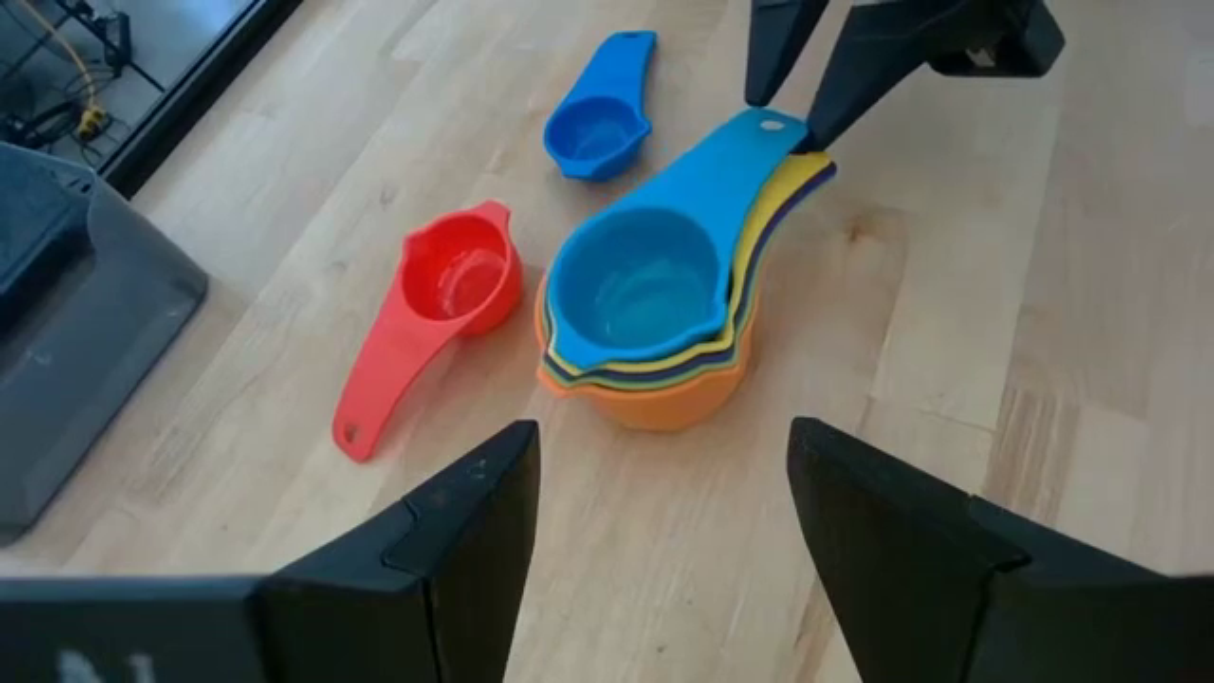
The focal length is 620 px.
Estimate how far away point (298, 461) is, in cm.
30.1
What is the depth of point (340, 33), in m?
0.464
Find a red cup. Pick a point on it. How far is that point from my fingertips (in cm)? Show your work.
Where the fingertips would meet: pixel (669, 455), depth ≈ 11.0 cm
Red cup: pixel (458, 283), depth ≈ 31.9 cm
Ahead = object depth - fingertip depth = 31.9 - 11.0 = 20.9 cm
Right of the fingertips ≈ -9.0 cm
Down from the fingertips ≈ -5.2 cm
Straight-line distance = √(ahead² + right² + down²) = √(20.9² + (-9.0)² + (-5.2)²) = 23.3 cm
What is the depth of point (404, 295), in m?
0.297
